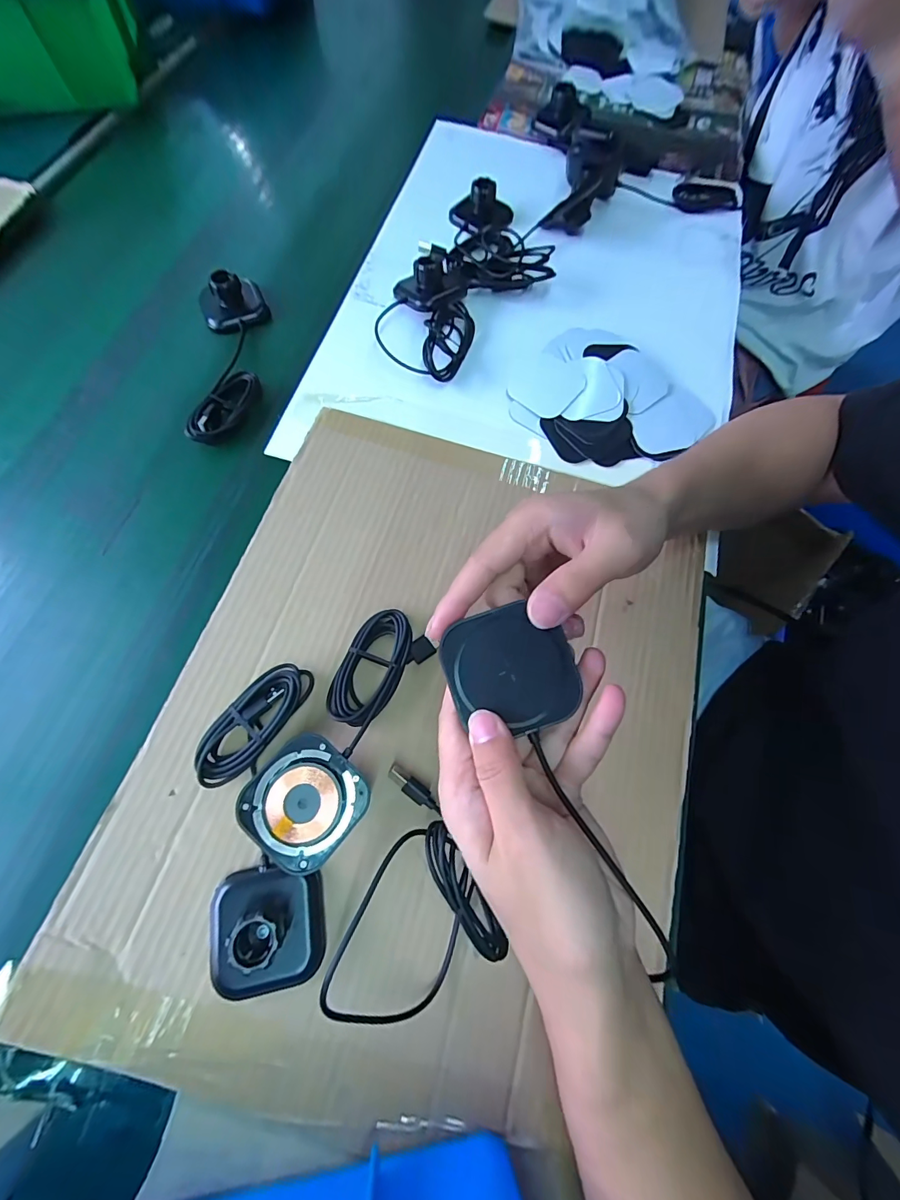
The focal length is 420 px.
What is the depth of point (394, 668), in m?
0.269
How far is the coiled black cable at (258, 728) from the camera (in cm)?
26.5
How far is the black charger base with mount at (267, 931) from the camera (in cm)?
22.2
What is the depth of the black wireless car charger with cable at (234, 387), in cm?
37.6
